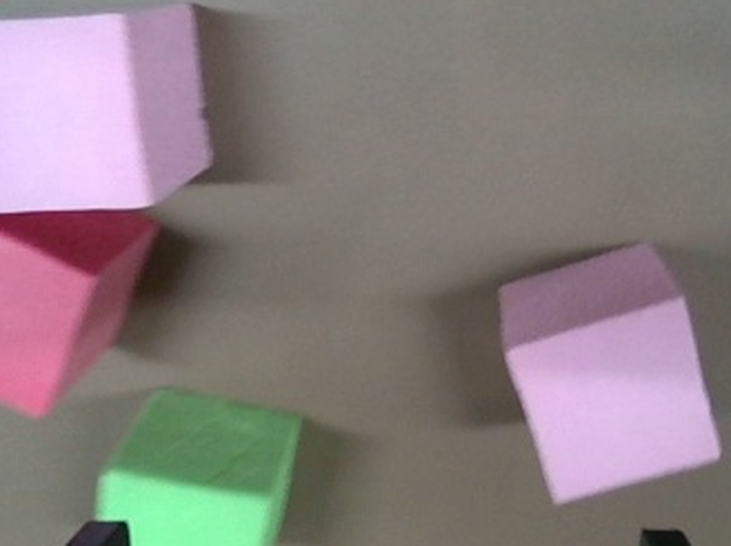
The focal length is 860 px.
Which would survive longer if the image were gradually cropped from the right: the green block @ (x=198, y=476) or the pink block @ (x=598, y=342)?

The green block

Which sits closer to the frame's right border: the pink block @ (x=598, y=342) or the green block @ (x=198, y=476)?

The pink block

